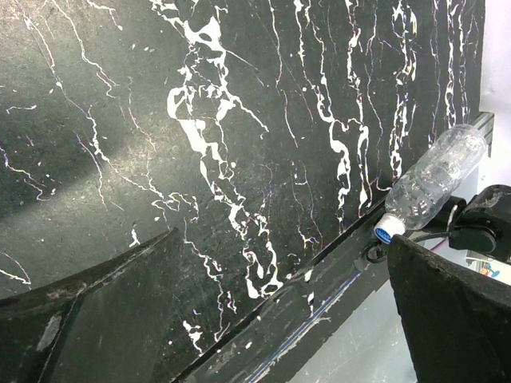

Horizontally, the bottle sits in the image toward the right.
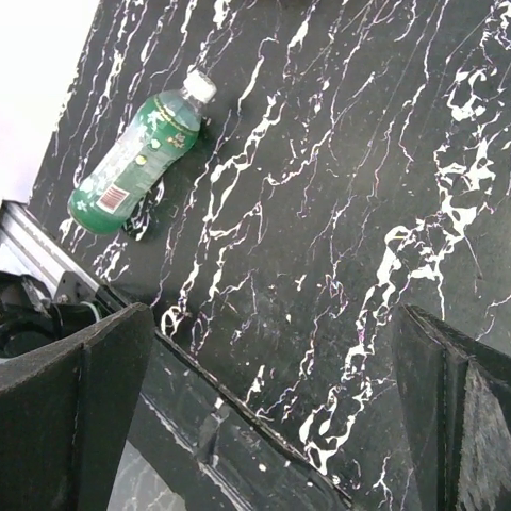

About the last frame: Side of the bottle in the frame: left.
